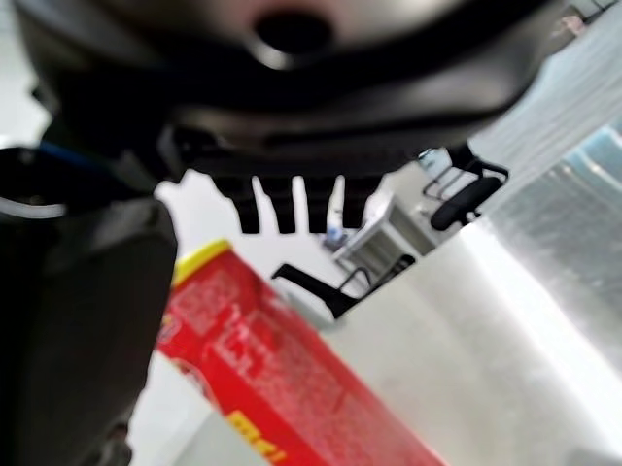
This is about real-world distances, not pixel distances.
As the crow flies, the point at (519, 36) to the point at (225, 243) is 14.5 centimetres.
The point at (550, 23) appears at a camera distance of 4.3 centimetres.
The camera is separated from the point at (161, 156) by 6.1 centimetres.
